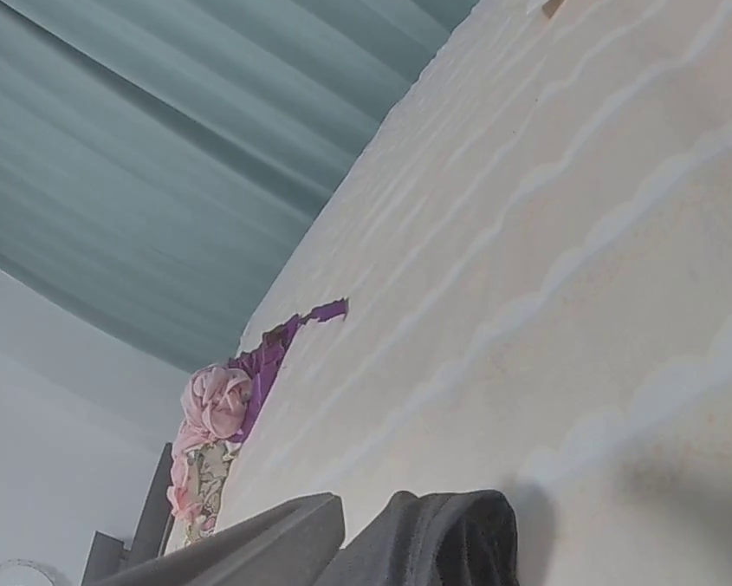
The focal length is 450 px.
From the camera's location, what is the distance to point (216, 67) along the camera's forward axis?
5.044 ft

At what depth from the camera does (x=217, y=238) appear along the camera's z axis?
210.4cm

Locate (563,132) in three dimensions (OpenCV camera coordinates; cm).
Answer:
(10.7, -9.2, 22.7)

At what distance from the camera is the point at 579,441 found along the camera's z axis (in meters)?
0.13

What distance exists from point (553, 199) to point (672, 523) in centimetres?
16.1

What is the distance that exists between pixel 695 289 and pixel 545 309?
0.231 ft

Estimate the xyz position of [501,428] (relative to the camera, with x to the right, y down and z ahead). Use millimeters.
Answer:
(50, 54, 166)

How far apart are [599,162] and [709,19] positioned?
0.303 ft

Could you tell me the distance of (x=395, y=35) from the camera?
4.368ft

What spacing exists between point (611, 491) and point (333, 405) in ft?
0.96

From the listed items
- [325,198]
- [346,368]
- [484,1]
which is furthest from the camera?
[325,198]

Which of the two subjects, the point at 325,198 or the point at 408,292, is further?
the point at 325,198

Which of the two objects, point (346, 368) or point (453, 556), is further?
point (346, 368)

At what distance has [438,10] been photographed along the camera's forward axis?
1248 mm

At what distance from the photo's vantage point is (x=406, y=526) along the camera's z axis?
135 millimetres

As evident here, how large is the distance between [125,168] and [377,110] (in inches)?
45.60

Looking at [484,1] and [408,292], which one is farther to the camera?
[484,1]

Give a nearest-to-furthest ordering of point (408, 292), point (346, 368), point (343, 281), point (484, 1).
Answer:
point (408, 292)
point (346, 368)
point (343, 281)
point (484, 1)

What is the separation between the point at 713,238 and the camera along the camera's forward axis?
10.6 cm

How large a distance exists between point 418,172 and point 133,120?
1693 mm

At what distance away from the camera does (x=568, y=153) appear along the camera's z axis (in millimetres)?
211

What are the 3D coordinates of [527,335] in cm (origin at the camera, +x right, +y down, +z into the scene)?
(6.5, 1.8, 17.7)

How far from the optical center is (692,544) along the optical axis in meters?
0.08
